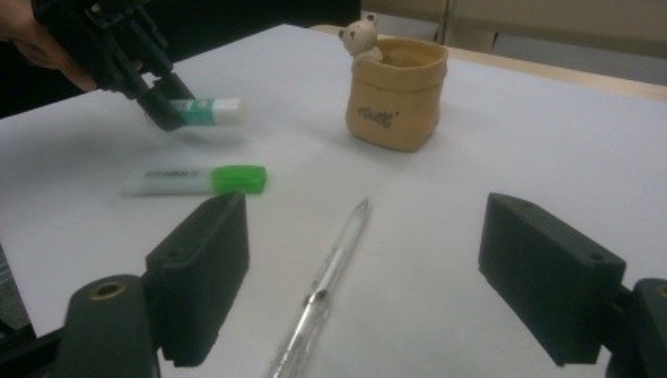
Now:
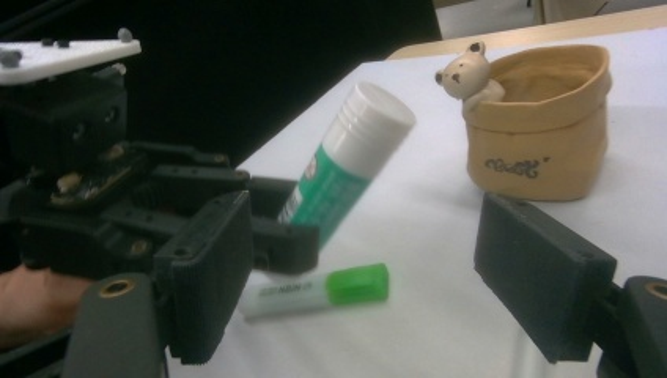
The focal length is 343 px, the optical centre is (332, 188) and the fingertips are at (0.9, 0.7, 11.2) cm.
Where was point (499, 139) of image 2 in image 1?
[371, 91]
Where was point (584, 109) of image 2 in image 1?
[425, 82]
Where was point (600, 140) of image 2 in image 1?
[432, 111]
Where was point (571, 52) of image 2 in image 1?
[430, 47]
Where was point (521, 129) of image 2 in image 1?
[386, 87]
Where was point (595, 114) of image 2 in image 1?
[432, 89]
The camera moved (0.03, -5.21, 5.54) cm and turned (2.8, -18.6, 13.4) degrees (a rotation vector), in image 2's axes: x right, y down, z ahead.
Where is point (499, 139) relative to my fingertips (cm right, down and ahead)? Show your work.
Match in image 1: (371, 91)
Lens distortion: small
With the camera's turn undone = (371, 91) rotated by (-2.8, 18.6, -13.4) degrees = (465, 81)
Shift in y = 81 − 139 = -58 px
Pixels from centre = 81 − 188 = -107 px
Depth = (focal length × move down − pixels from centre × move ahead) ÷ shift = (343 × (-5.21) − (-107) × 5.54) ÷ (-58) = (-1787.03 − (-592.78)) ÷ (-58) = -1194.25 ÷ (-58) = 20.6 cm
Right of the camera = (x − centre x) × depth ÷ focal length = (499 − 332) × 20.6 ÷ 343 = 10.0 cm
Down from the camera = (y − centre y) × depth ÷ focal length = (139 − 188) × 20.6 ÷ 343 = -2.9 cm
Offset = (right, down, depth) − fingertips = (10.0, -2.9, 20.6) − (0.9, 0.7, 11.2) = (9.1, -3.6, 9.4) cm
Between the fingers? no
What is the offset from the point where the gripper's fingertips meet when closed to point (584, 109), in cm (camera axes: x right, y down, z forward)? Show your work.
Match in image 1: (425, 82)
Lens distortion: small
With the camera's turn undone = (425, 82) rotated by (-2.8, 18.6, -13.4) degrees = (526, 51)
Shift in x = 526 − 584 = -58 px
Pixels from centre = 526 − 332 = 194 px
Depth = (focal length × move right − pixels from centre × move ahead) ÷ shift = (343 × 0.03 − 194 × 5.54) ÷ (-58) = (10.29 − 1074.76) ÷ (-58) = -1064.47 ÷ (-58) = 18.4 cm
Right of the camera ≈ 13.7 cm
Down from the camera ≈ -4.3 cm
Offset = (right, down, depth) − fingertips = (13.7, -4.3, 18.4) − (0.9, 0.7, 11.2) = (12.8, -5.0, 7.2) cm
Between the fingers? no
